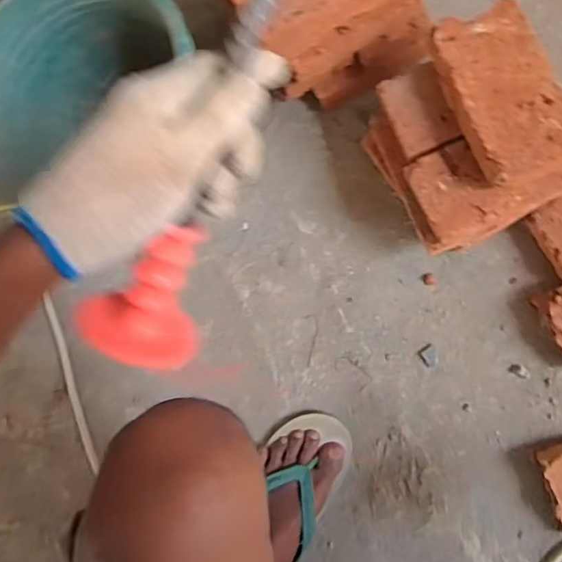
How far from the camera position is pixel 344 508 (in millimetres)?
695

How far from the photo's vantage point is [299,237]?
762 mm

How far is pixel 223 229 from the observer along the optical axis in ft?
2.608

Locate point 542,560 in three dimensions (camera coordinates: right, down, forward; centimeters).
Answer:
(31.6, 33.3, 63.1)

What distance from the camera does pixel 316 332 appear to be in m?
0.745

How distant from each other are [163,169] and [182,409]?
0.154 m

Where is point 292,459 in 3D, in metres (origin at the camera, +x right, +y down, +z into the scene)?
(0.021, 0.225, 0.708)

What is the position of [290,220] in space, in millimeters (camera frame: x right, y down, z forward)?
(17, -91, 765)

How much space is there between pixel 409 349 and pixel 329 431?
148mm

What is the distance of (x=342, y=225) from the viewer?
0.744 m

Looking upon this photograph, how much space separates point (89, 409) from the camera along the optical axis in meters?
0.827

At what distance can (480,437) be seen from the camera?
67.1 cm

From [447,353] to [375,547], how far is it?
25.7cm

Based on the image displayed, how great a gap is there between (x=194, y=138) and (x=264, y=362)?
1.653 ft

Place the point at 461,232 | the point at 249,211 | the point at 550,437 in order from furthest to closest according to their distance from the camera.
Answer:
the point at 249,211 → the point at 550,437 → the point at 461,232

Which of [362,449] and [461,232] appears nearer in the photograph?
[461,232]

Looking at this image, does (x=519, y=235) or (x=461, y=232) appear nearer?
(x=461, y=232)

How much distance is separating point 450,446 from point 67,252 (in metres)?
0.559

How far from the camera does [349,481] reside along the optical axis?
2.335 feet

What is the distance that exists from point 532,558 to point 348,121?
2.044ft

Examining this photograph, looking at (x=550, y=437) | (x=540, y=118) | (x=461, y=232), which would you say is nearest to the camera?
(x=540, y=118)

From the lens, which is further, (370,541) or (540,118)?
(370,541)

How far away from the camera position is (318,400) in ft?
2.410
